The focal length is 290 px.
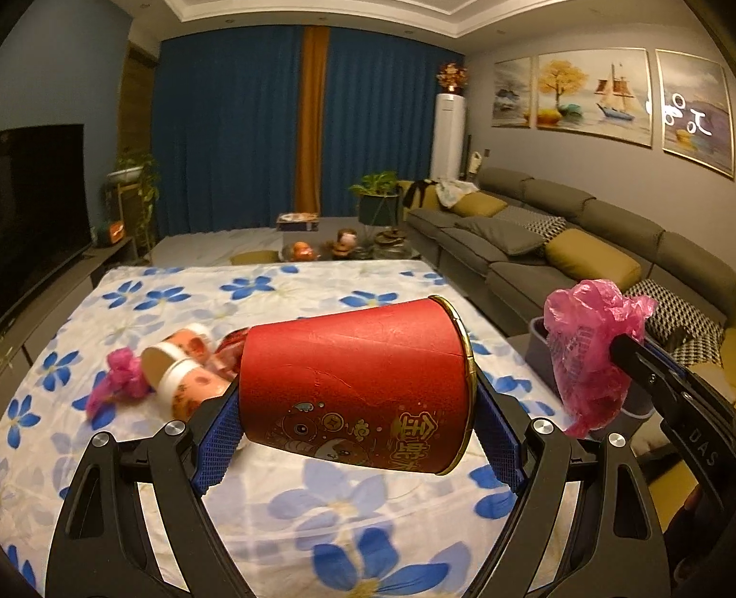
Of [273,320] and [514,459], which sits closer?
[514,459]

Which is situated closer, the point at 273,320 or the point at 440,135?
the point at 273,320

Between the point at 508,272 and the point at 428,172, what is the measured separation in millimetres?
2323

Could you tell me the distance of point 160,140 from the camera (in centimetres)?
218.8

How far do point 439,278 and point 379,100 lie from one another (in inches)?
119.24

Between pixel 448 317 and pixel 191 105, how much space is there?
11.256 ft

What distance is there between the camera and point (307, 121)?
2.63 meters

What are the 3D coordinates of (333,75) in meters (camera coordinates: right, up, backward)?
(-0.348, 2.401, -2.448)

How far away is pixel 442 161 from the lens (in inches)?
117.09

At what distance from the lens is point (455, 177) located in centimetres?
301.9

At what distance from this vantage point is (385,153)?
3.05 metres

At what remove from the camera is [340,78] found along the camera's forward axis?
2.48 meters

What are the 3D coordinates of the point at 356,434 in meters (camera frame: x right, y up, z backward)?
(-0.004, -0.046, -0.091)

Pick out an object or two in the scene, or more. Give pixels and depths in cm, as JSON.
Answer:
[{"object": "red paper cup", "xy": [358, 385], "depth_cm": 9.3}, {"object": "small pink bag", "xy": [119, 376], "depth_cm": 22.0}]

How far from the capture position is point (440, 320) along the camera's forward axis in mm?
109

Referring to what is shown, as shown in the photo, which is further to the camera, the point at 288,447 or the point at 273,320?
the point at 273,320

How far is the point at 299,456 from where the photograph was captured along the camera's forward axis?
0.759 ft

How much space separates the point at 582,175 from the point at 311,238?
2.07 m
